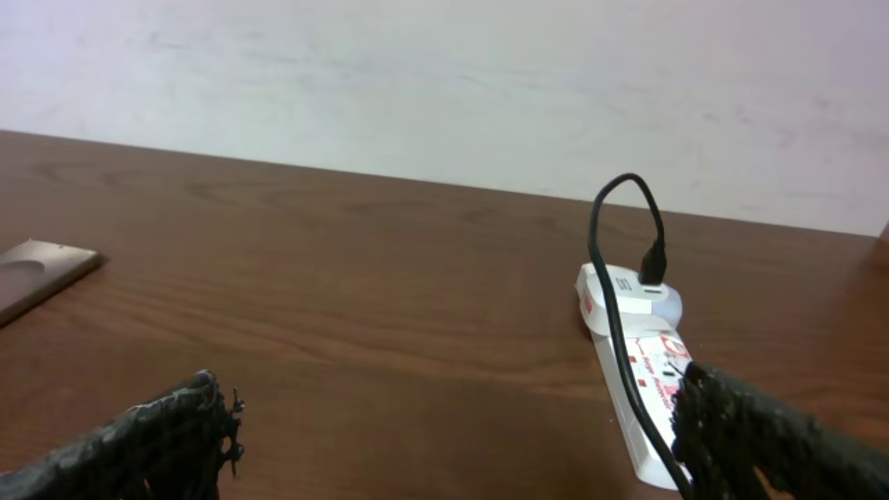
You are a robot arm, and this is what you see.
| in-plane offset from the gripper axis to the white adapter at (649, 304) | 0.15 metres right, then 0.10 metres down |
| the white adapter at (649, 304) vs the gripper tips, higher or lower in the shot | higher |
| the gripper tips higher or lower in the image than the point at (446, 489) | higher |
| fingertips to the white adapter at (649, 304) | 0.28 metres |
